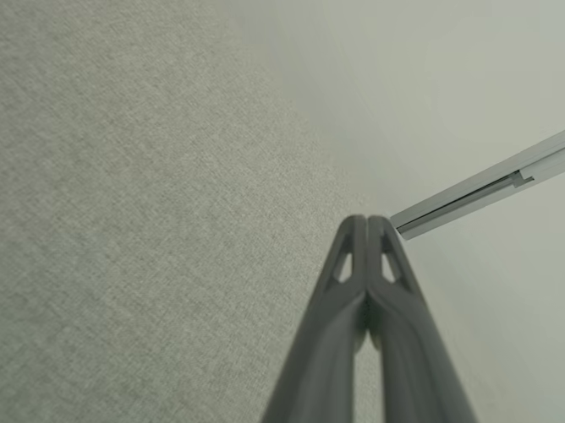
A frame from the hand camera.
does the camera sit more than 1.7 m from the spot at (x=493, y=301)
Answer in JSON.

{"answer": false}

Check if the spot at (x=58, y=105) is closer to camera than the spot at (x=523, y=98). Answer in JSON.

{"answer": true}

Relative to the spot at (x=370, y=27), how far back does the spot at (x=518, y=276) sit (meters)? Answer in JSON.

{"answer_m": 0.118}

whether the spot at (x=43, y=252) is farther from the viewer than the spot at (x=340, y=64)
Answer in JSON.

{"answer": false}

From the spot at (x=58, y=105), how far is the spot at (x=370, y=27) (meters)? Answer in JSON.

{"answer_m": 0.532}

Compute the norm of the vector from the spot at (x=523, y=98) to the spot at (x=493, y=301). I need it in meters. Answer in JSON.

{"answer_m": 0.422}

